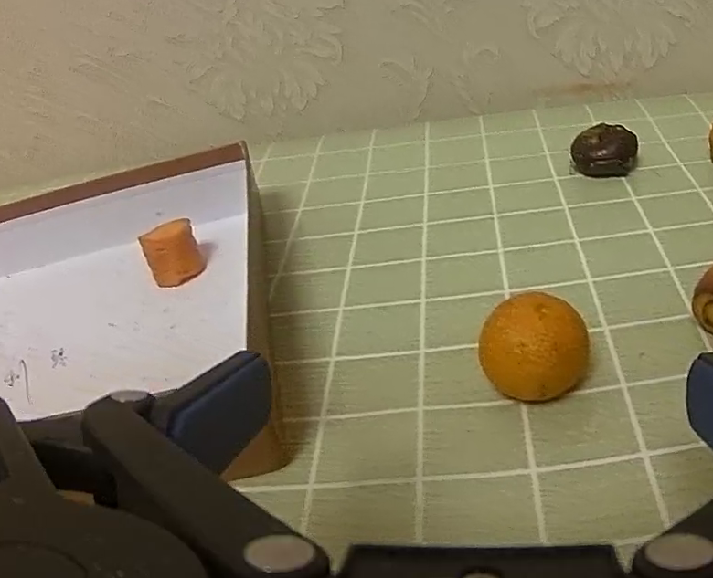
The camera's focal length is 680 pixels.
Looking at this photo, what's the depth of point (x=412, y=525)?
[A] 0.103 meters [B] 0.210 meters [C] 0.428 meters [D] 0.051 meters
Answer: [B] 0.210 meters
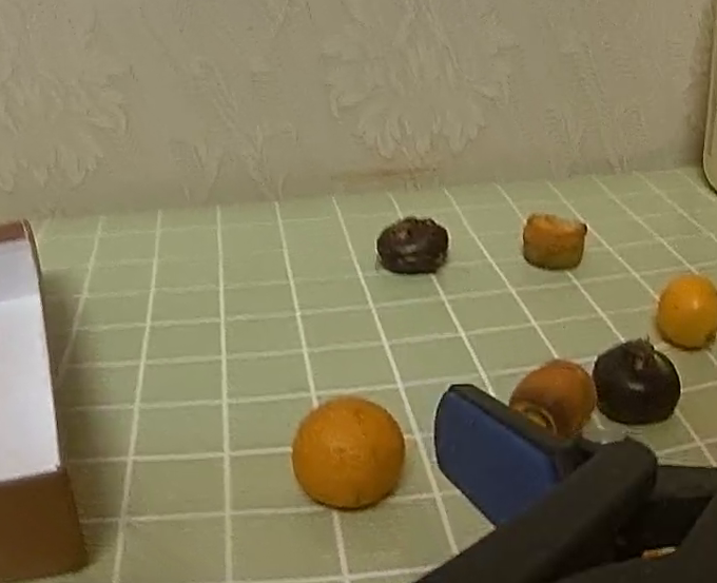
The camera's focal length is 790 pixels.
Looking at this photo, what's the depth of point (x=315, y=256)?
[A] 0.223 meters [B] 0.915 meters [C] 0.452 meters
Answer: [C] 0.452 meters
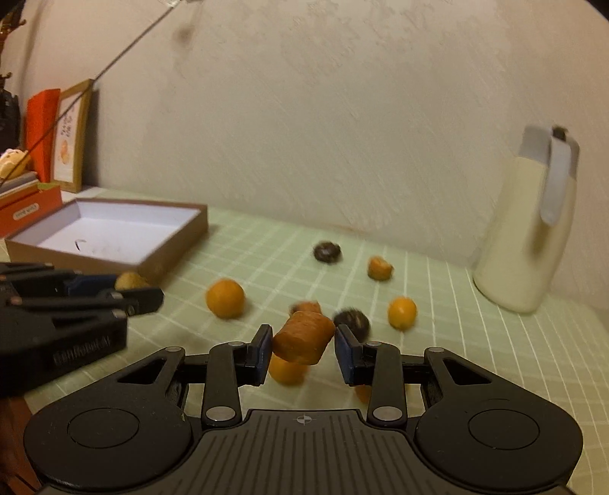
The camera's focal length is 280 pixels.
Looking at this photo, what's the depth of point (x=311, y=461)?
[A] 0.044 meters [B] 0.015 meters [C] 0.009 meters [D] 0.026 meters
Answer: [A] 0.044 meters
